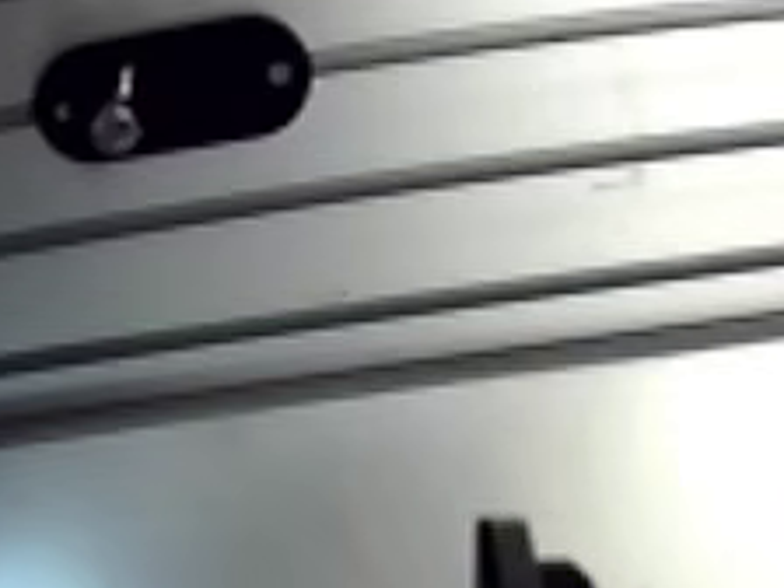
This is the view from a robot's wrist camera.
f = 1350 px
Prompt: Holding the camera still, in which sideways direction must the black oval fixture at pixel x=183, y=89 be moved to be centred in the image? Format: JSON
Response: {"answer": "right"}

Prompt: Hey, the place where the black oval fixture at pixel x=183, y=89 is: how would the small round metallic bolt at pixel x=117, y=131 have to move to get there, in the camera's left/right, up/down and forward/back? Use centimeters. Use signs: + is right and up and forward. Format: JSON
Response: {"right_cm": 1.8, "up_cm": 2.1, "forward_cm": 2.9}

